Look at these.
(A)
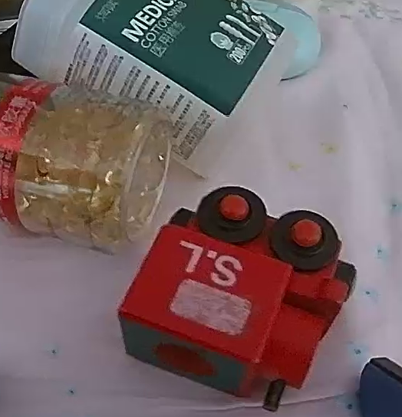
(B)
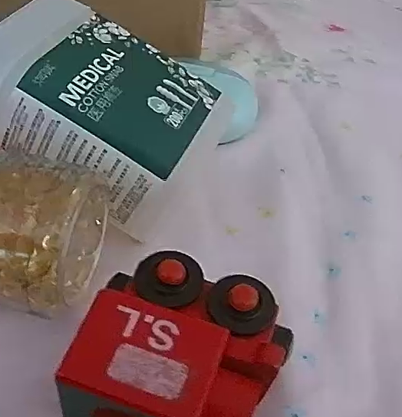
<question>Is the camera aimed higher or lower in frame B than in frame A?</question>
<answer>higher</answer>
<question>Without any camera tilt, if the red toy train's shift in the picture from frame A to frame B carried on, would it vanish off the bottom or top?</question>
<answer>bottom</answer>
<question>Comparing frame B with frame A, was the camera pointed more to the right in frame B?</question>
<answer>yes</answer>
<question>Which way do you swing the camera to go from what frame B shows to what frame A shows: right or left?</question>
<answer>left</answer>
